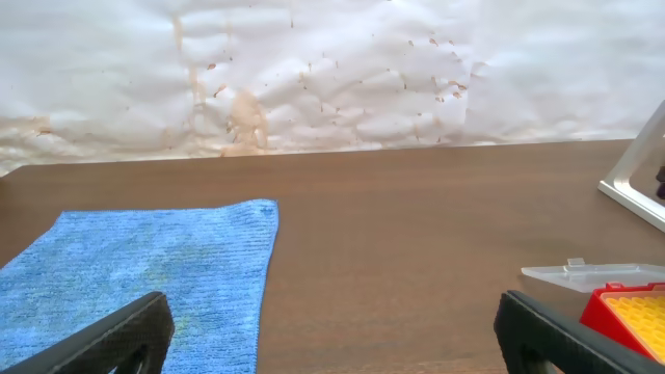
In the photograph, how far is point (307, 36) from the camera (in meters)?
0.553

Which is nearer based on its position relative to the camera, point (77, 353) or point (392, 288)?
point (77, 353)

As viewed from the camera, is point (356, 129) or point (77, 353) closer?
point (77, 353)

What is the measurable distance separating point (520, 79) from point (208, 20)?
541 mm

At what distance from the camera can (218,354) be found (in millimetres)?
278

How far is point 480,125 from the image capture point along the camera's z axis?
625 mm

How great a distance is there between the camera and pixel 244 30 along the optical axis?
547 millimetres

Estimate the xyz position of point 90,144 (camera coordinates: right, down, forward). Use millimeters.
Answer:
(-441, -82, 626)

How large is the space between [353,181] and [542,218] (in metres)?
0.261

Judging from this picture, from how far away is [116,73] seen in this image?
1.869 ft

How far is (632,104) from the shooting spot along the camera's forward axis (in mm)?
620

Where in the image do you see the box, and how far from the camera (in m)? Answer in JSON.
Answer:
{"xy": [629, 311], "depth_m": 0.235}

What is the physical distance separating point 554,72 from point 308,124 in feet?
1.461

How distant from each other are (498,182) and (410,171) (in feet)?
0.433

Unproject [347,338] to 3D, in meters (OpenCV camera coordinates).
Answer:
(0.019, 0.129, 0.290)

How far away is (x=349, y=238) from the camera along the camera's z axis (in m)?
0.409

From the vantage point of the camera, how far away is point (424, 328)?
295 mm

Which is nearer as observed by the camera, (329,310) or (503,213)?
(329,310)
